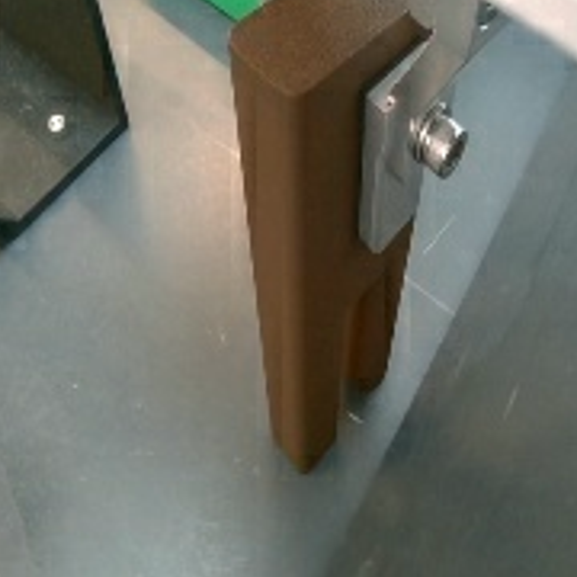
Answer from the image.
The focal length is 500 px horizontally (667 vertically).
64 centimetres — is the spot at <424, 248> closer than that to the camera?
Yes.
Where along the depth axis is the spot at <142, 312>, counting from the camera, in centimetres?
The spot at <142, 312> appears at a camera distance of 25.4 centimetres.
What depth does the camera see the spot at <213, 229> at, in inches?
The range from the camera to the spot at <213, 229> is 10.9 inches.
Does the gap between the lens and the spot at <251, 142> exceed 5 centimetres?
Yes.
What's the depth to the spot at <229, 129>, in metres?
Measured from the camera, the spot at <229, 129> is 0.308 metres away.
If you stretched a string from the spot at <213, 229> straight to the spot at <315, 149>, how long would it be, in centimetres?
The vector from the spot at <213, 229> to the spot at <315, 149> has a length of 17.2 centimetres.
